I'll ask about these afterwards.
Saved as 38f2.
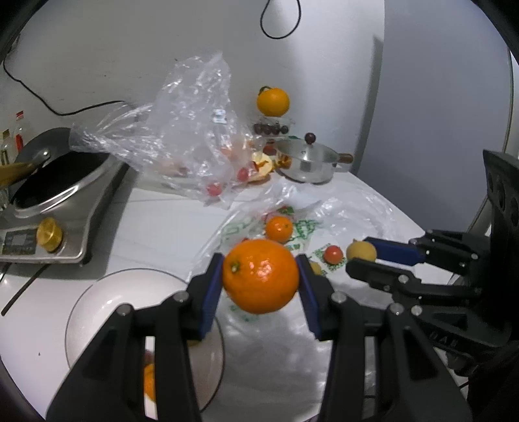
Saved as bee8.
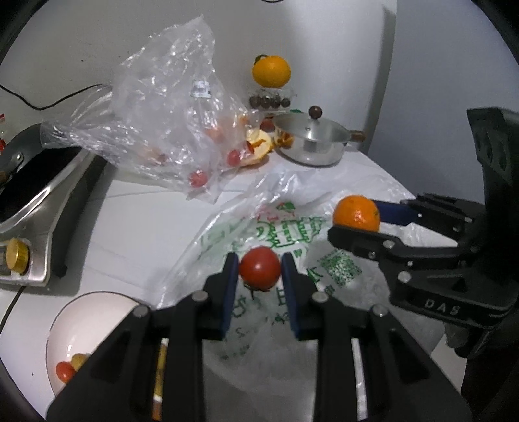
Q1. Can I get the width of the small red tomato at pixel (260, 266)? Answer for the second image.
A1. About 27 millimetres.

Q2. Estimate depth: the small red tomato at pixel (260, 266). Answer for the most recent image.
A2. I'd say 114 millimetres.

